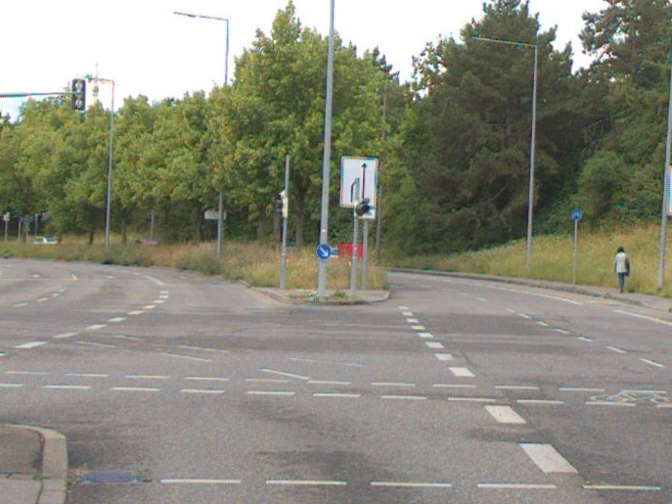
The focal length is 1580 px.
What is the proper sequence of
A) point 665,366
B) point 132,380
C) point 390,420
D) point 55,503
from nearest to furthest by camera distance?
point 55,503
point 390,420
point 132,380
point 665,366

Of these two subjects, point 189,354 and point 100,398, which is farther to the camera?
point 189,354

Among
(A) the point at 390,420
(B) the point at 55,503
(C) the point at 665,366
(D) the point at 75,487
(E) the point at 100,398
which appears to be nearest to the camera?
(B) the point at 55,503

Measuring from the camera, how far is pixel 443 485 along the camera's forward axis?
1007cm

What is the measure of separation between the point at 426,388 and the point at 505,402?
184 centimetres

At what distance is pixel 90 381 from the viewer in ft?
57.4

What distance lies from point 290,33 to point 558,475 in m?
53.4

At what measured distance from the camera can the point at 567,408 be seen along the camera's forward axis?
15110mm

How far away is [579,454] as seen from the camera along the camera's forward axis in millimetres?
11660

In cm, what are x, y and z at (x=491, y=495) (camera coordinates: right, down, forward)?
(95, 141, 957)

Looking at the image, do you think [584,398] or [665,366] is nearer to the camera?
[584,398]

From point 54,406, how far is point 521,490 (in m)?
5.86

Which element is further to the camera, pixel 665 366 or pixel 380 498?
pixel 665 366

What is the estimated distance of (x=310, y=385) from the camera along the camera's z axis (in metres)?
17.4

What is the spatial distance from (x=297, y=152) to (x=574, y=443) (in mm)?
49048

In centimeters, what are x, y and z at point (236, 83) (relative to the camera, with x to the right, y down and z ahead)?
(-455, -732, 7222)

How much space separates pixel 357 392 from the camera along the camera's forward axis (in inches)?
645

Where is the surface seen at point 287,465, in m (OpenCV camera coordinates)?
(-0.33, 1.39, 10.89)

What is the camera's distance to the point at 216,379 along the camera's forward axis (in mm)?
17903

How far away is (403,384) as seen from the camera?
17738mm

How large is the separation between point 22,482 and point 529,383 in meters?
9.27

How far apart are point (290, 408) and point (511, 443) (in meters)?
3.02

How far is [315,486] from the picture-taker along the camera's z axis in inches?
392
